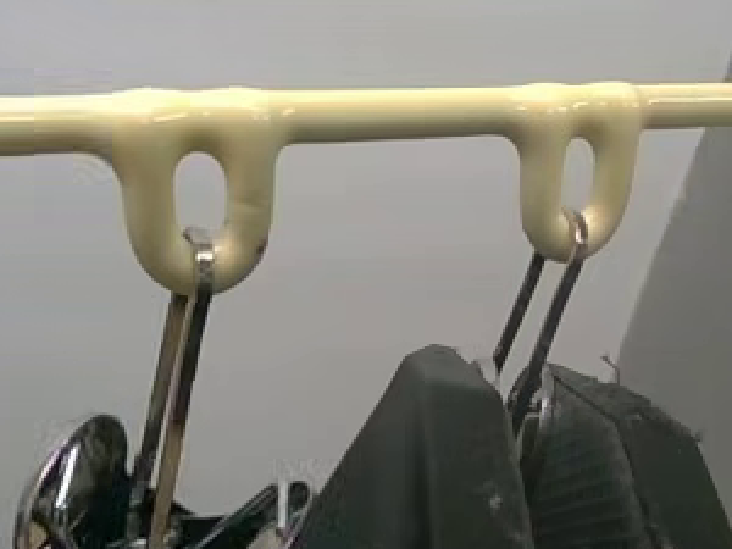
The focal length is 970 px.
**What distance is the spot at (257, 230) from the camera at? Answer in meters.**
Approx. 0.115 meters.

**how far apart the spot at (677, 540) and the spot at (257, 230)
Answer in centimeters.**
Approx. 6.4 centimeters.

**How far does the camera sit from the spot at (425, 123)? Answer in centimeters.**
Approx. 11.4 centimeters.

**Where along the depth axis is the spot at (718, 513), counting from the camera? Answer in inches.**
Approx. 2.8 inches.

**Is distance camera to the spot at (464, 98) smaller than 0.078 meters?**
No.

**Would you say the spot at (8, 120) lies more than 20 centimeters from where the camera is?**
No.

